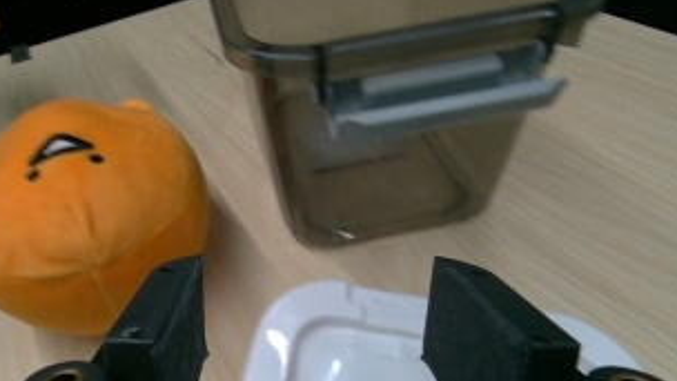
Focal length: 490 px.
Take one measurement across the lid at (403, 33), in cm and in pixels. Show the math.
Actual size ≈ 14.2 cm
Opposite edges: (221, 33), (573, 33)
Apparent size = 573 - 221 = 352 px
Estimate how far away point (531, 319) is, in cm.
7.5
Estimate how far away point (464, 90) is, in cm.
19.8
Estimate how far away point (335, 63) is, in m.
0.183
